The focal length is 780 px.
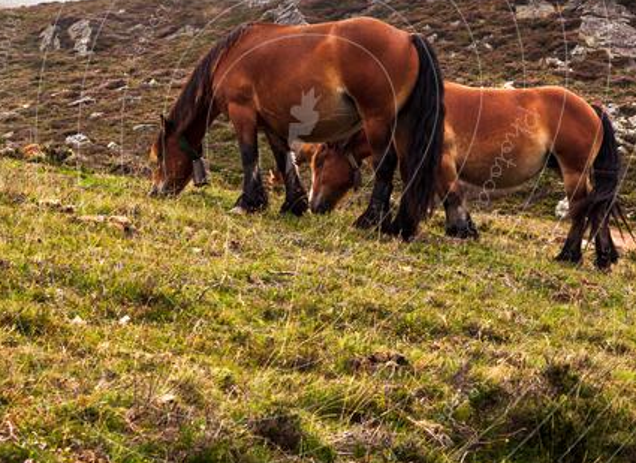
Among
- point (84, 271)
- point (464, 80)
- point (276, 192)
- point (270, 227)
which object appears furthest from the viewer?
point (464, 80)

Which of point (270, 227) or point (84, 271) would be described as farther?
point (270, 227)

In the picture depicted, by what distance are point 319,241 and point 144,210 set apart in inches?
90.1

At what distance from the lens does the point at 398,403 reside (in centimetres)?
540

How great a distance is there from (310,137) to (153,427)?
8267 mm

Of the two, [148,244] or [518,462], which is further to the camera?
[148,244]

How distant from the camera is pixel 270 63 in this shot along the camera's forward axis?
1173 centimetres

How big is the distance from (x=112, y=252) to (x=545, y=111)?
8905 millimetres

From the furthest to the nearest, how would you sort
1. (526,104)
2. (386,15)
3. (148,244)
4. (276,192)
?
1. (386,15)
2. (276,192)
3. (526,104)
4. (148,244)

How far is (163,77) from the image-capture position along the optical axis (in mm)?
41074

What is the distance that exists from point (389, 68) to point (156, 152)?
446cm

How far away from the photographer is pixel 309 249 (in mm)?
9496

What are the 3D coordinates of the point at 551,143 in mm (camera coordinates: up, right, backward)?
(1551, 4074, -13702)

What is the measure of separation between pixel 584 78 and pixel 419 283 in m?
34.3

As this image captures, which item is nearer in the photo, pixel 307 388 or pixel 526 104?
pixel 307 388

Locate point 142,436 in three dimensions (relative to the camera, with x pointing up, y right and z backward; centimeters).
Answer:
(-107, -92, -420)

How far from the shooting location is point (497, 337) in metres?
7.44

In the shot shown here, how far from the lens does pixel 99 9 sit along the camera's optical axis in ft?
191

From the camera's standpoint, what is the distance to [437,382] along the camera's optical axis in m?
5.79

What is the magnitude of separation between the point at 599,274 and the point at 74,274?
911 cm

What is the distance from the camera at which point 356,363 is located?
599 centimetres

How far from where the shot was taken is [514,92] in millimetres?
14056

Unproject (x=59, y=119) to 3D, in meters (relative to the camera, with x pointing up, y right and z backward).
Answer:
(5.21, -12.01, -35.83)
